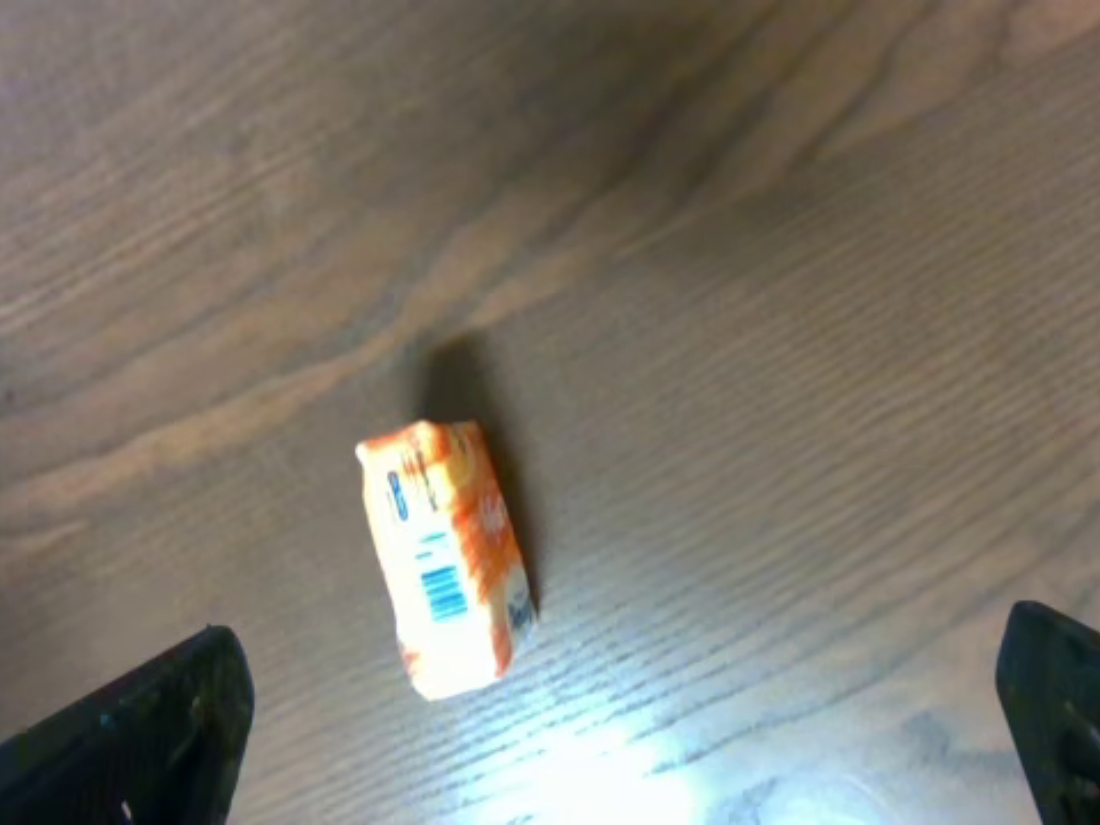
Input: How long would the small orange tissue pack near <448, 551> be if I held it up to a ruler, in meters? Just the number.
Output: 0.074
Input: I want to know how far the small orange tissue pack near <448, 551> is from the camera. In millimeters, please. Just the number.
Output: 205
